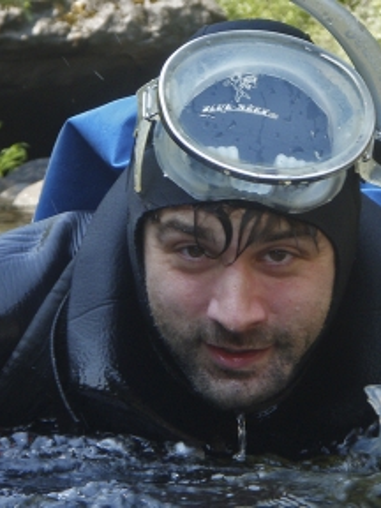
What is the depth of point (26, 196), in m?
11.508
